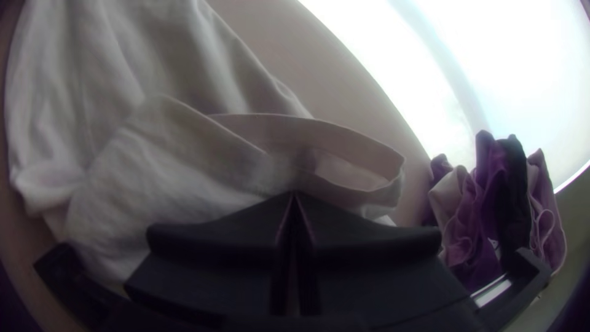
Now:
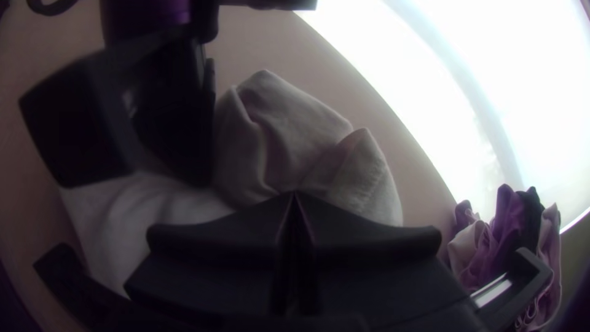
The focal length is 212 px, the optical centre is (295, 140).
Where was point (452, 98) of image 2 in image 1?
[420, 57]
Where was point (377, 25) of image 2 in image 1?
out of view
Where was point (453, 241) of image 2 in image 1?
[433, 189]
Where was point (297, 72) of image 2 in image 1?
[259, 10]
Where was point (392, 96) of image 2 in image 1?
[358, 50]
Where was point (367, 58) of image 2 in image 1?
[332, 16]
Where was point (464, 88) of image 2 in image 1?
[433, 47]
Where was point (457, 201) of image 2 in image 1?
[431, 158]
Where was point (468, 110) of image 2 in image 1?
[437, 69]
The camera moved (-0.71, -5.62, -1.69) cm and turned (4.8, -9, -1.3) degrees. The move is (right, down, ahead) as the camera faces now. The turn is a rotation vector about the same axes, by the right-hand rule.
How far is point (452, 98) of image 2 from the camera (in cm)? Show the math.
Same point in image 1: (420, 57)
Lens distortion: too large to triangulate
Depth: about 37.2 cm
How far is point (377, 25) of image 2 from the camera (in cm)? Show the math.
Same point in image 1: out of view, so can't triangulate
Depth: about 39.6 cm
